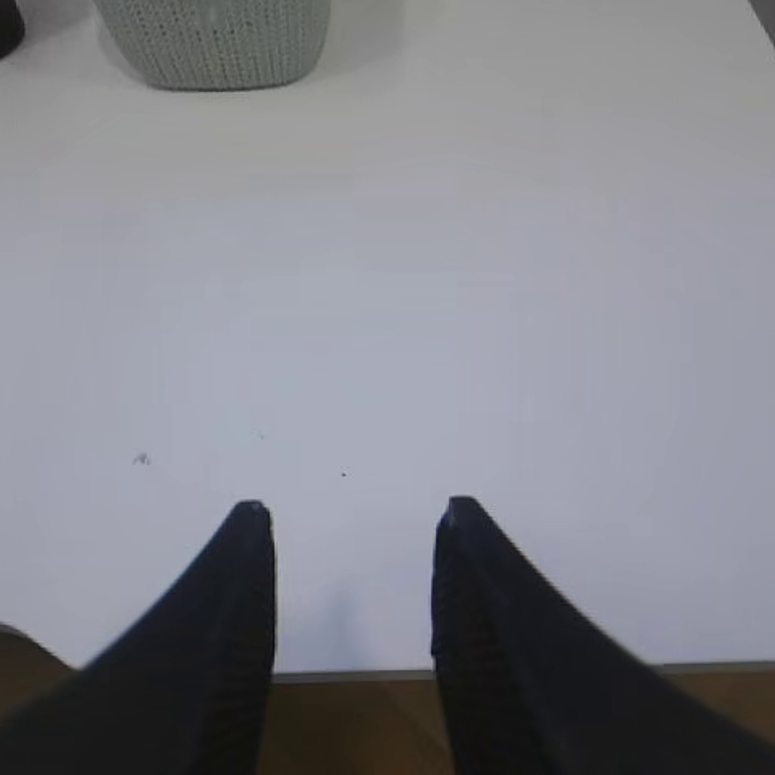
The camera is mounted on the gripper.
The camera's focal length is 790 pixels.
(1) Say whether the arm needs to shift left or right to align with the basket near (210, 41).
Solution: left
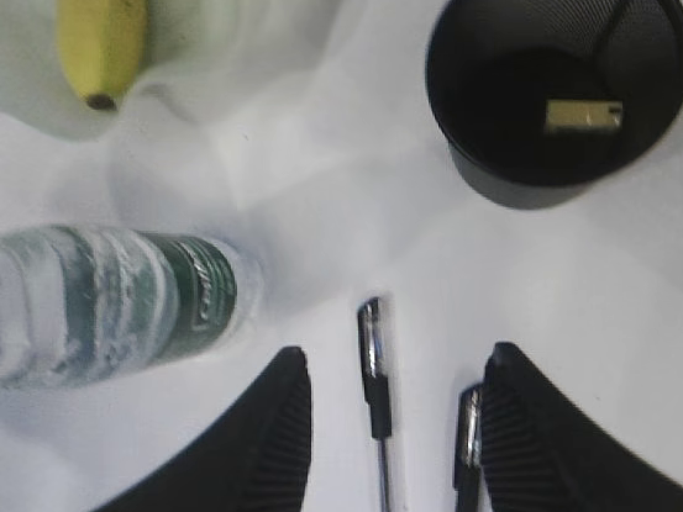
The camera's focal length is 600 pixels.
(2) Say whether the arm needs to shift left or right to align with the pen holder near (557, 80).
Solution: right
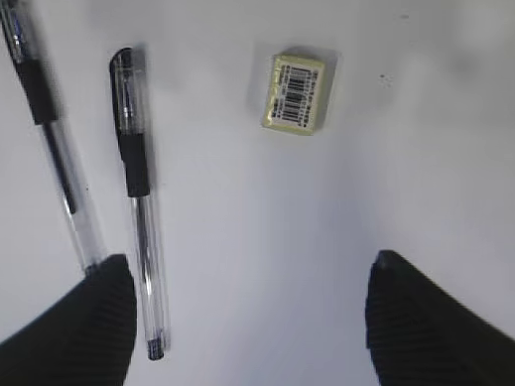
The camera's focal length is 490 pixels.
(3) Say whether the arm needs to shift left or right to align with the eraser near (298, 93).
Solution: right
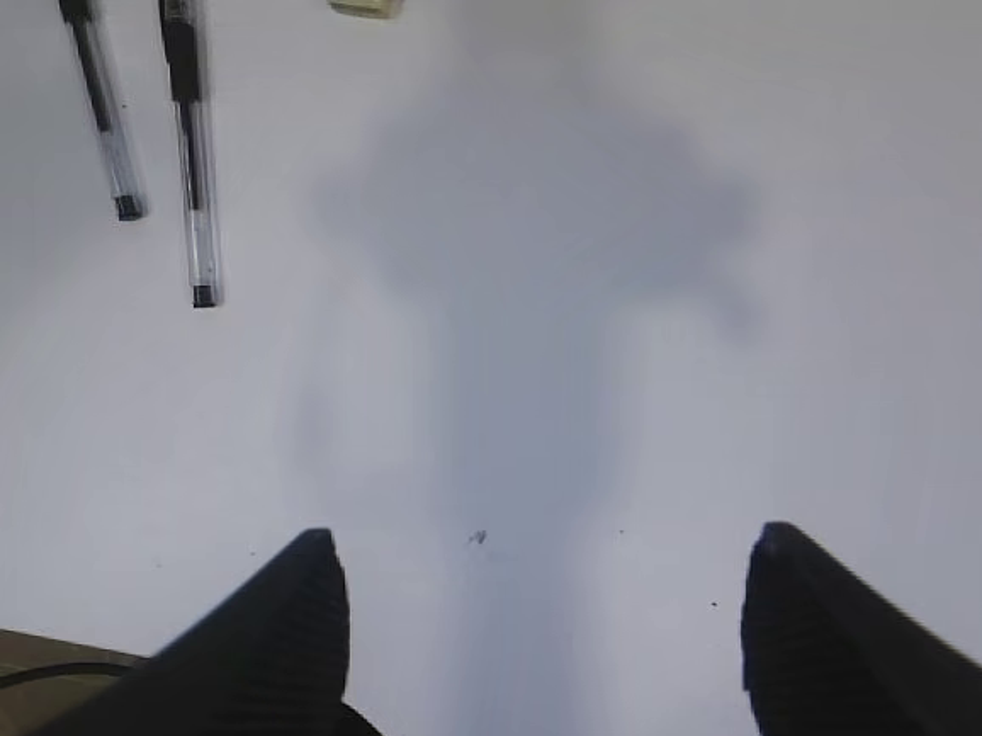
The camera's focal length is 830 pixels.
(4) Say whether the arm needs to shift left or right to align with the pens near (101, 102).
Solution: left
